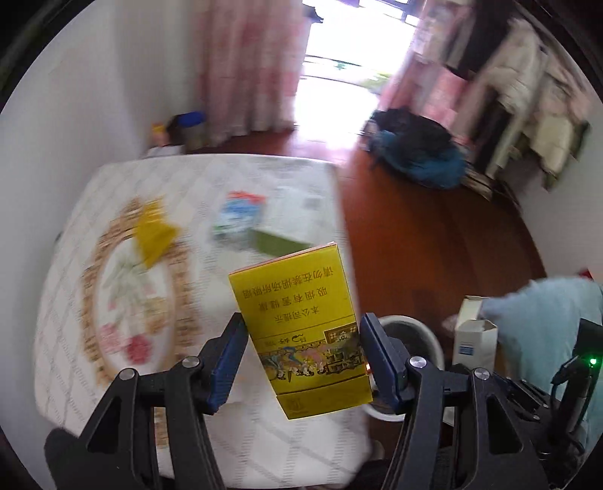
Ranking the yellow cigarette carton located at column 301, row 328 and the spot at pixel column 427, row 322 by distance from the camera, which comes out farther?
The spot at pixel column 427, row 322
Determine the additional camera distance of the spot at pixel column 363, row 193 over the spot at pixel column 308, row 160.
0.607 m
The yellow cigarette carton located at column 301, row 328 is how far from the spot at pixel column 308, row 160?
0.400 m
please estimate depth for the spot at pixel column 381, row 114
1.096 m
